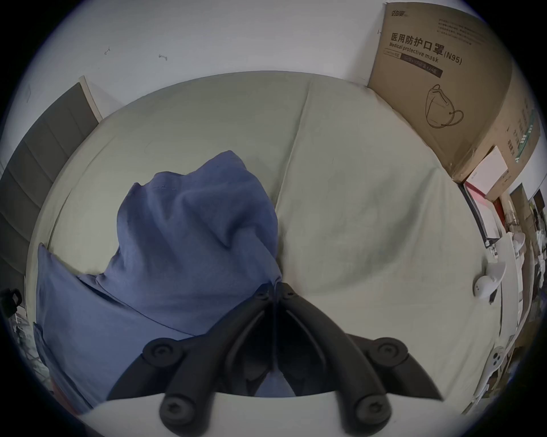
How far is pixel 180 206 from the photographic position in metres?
0.126

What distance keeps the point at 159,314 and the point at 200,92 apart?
20.26 inches

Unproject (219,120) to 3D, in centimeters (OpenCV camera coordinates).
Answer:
(-9.2, -16.9, 23.5)

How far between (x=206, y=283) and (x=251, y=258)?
39 millimetres

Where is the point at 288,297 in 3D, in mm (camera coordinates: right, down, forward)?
(8, 44, 85)

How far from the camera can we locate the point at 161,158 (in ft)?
0.624

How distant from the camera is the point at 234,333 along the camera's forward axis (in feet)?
0.182

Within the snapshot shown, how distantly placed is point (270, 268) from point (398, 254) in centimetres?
12.7

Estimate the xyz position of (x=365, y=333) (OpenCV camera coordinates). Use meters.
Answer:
(0.075, 0.094, 0.096)

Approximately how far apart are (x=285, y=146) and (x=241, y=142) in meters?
0.059

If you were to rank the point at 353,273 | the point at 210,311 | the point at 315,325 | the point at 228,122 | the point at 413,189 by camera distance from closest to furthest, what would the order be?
the point at 315,325
the point at 210,311
the point at 353,273
the point at 413,189
the point at 228,122

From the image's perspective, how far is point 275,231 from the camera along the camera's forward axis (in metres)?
0.125

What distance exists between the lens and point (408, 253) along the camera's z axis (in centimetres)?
12.8

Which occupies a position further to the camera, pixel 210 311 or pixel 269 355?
pixel 210 311

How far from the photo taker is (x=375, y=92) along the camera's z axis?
0.433m

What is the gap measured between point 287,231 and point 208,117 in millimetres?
259

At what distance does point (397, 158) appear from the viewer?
0.203 meters

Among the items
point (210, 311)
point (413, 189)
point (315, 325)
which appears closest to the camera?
point (315, 325)

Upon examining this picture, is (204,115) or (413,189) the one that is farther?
(204,115)

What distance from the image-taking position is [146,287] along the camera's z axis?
0.326 feet

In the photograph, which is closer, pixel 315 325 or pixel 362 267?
pixel 315 325

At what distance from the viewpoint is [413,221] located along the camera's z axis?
146 millimetres

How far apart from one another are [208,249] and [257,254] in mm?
38
